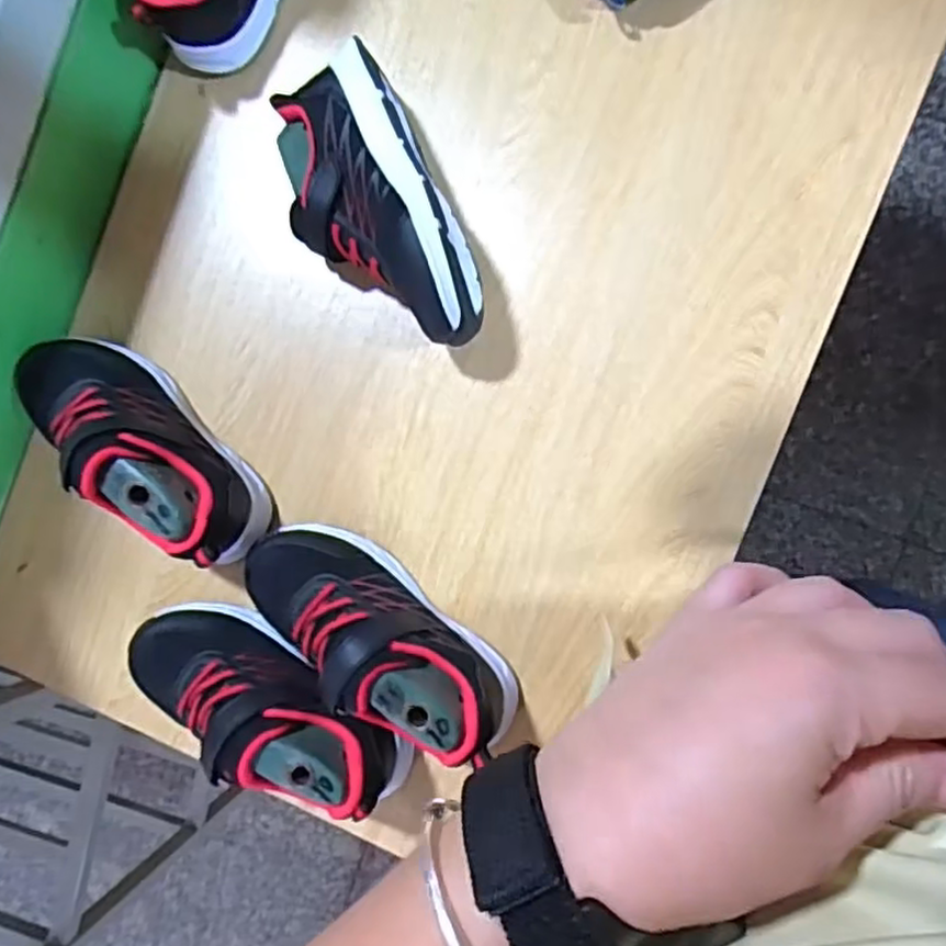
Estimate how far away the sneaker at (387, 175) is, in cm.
46.5
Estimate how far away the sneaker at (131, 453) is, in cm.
48.0
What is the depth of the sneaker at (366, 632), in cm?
45.9
